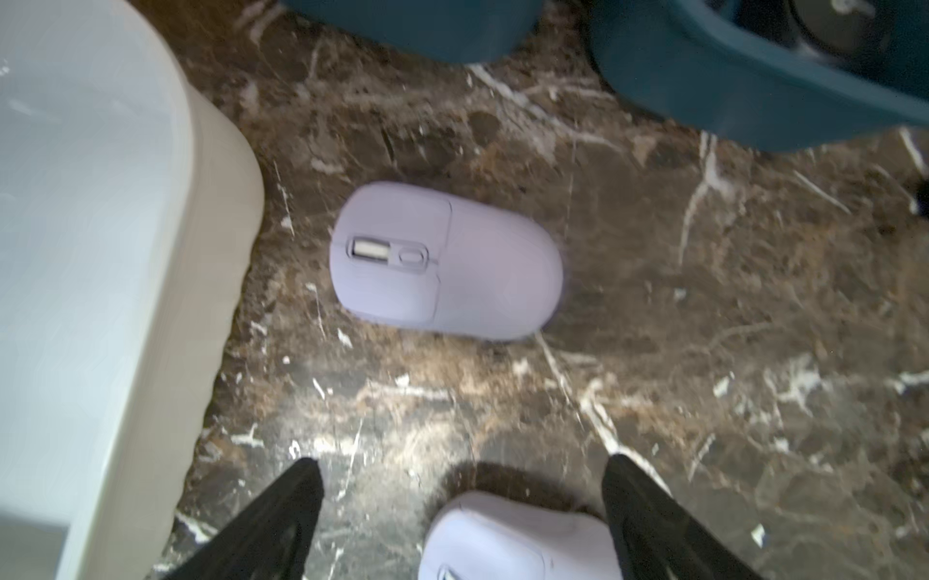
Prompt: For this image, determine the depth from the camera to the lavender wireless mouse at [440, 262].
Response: Approximately 131 mm

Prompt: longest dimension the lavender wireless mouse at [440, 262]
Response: Approximately 105 mm

